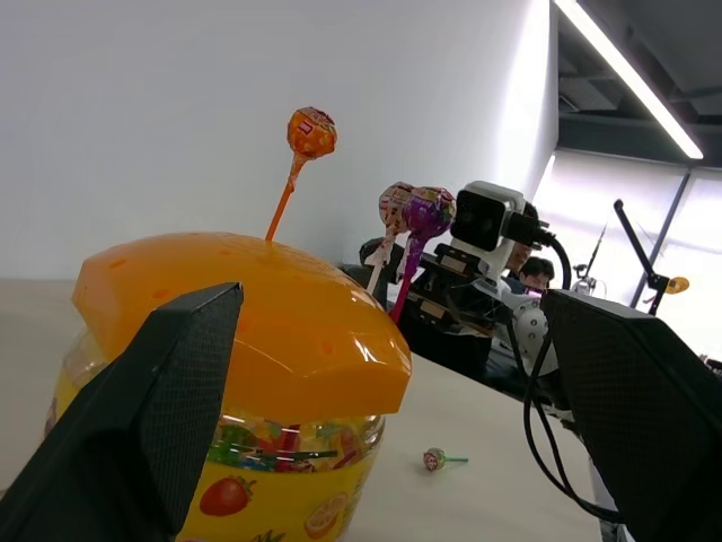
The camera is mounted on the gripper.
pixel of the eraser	not in frame
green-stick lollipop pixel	(434, 457)
